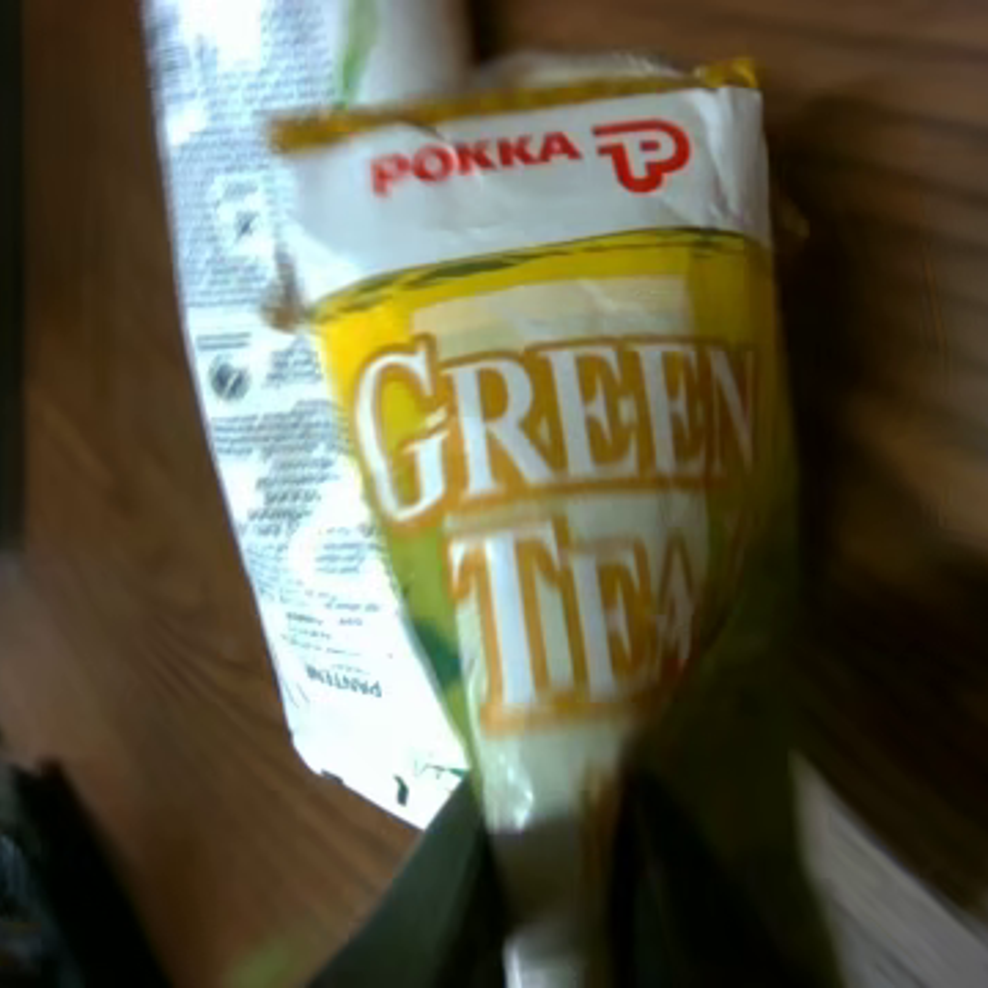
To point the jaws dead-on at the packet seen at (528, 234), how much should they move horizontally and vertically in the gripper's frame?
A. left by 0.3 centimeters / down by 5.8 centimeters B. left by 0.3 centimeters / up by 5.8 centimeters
B
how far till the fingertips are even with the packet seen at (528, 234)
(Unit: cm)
1.7 centimeters.
